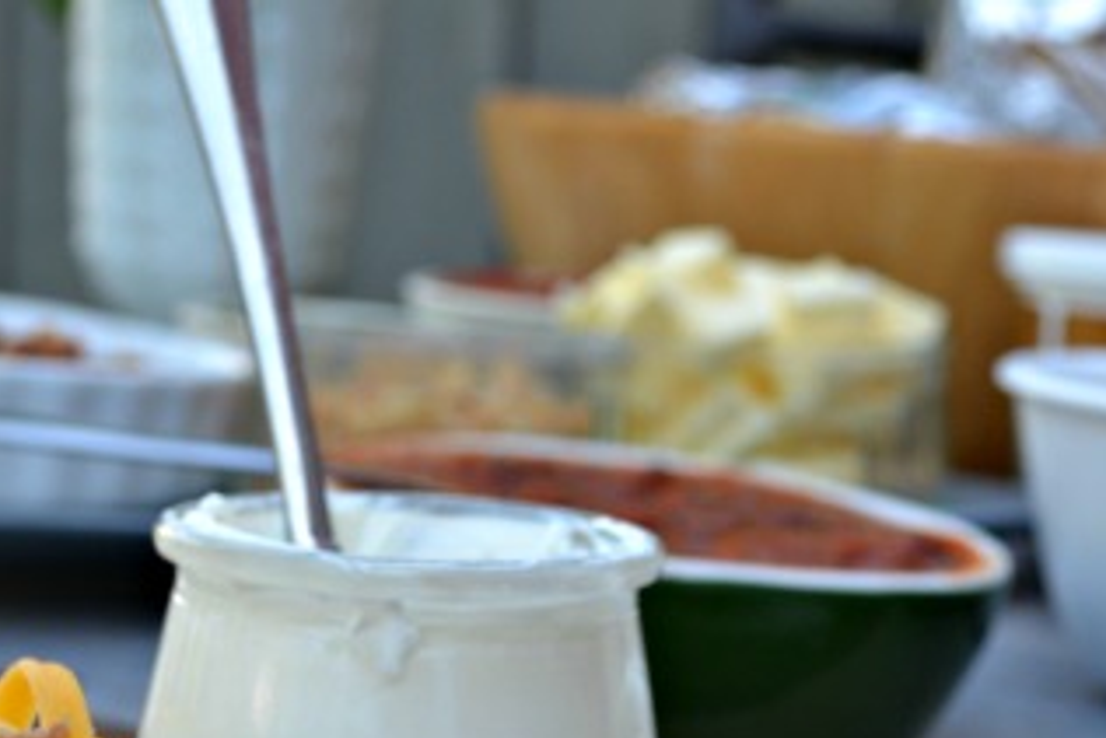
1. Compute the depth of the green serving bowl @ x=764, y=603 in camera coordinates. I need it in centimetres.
Maybe 77.9 cm.
